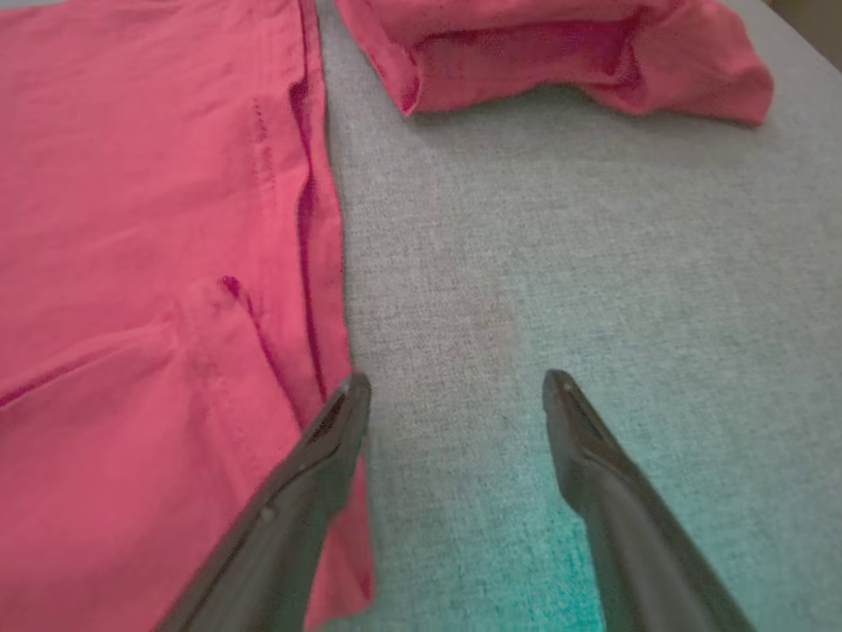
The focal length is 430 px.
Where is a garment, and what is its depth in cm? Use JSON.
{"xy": [653, 53], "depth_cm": 14.0}
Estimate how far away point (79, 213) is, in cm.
12.7
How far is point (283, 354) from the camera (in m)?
0.11
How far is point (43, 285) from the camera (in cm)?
11.7
